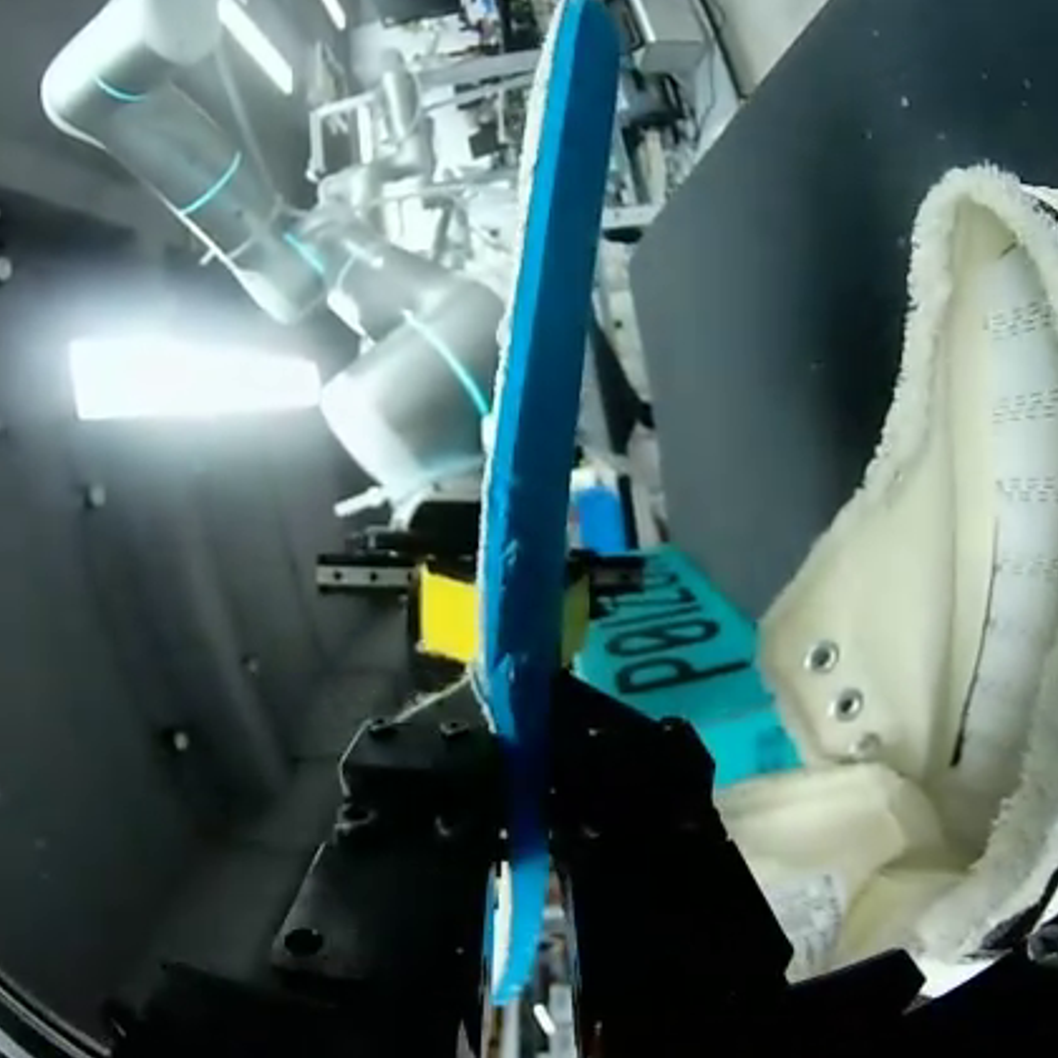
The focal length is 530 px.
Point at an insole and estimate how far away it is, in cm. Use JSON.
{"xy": [537, 371], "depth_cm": 6.7}
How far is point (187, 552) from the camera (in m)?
2.41
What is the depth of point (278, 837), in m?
2.29
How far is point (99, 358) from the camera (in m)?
1.39
